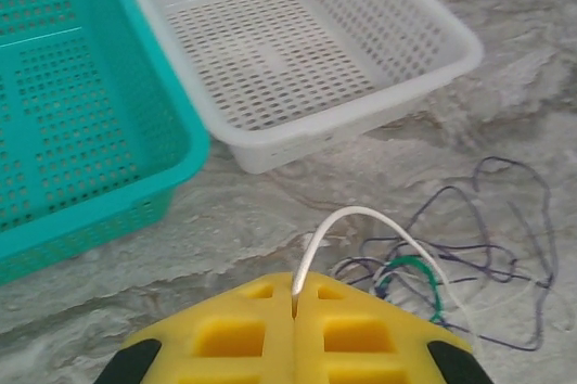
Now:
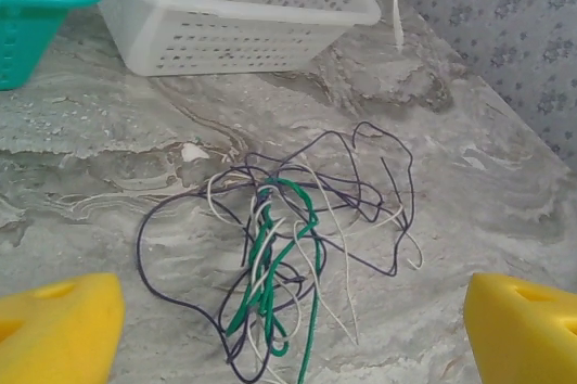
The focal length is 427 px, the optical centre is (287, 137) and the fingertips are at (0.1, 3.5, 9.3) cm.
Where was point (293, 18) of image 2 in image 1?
[384, 105]
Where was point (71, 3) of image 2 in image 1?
[180, 182]
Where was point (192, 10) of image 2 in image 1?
[284, 139]
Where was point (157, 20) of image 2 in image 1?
[256, 153]
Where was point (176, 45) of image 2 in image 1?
[279, 151]
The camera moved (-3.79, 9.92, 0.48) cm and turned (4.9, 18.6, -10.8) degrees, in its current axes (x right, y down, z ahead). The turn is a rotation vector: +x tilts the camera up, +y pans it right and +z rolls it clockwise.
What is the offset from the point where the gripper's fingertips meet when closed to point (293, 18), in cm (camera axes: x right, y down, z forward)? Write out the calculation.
Same point in image 1: (384, 105)
Lens distortion: small
With the camera's turn undone = (384, 105) rotated by (-4.9, -18.6, 10.8) degrees = (245, 147)
Shift in y = 147 - 18 = 129 px
Pixels from centre = 147 - 137 = 10 px
Depth = (focal length · move down - pixels from centre · move ahead) / shift = (427 · 9.92 - 10 · 0.48) / 129 = (4235.84 - 4.8) / 129 = 4231.04 / 129 = 32.8 cm
Right of the camera = (x - centre x) · depth / focal length = (293 - 287) · 32.8 / 427 = 0.5 cm
Down from the camera = (y - centre y) · depth / focal length = (18 - 137) · 32.8 / 427 = -9.1 cm
From the fingertips = (right, down, depth) - fingertips = (0.5, -9.1, 32.8) - (0.1, 3.5, 9.3) = (0.4, -12.6, 23.5) cm
Would closing now pinch that exact spot? no
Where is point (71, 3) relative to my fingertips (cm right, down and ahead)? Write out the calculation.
Same point in image 1: (180, 182)
Lens distortion: small
With the camera's turn undone = (180, 182) rotated by (-4.9, -18.6, 10.8) degrees = (-1, 190)
Shift in y = 190 - 3 = 187 px
Pixels from centre = 190 - 137 = 53 px
Depth = (focal length · move down - pixels from centre · move ahead) / shift = (427 · 9.92 - 53 · 0.48) / 187 = (4235.84 - 25.44) / 187 = 4210.4 / 187 = 22.5 cm
Right of the camera = (x - centre x) · depth / focal length = (71 - 287) · 22.5 / 427 = -11.4 cm
Down from the camera = (y - centre y) · depth / focal length = (3 - 137) · 22.5 / 427 = -7.1 cm
From the fingertips = (right, down, depth) - fingertips = (-11.4, -7.1, 22.5) - (0.1, 3.5, 9.3) = (-11.5, -10.6, 13.2) cm
Would closing now pinch that exact spot? no
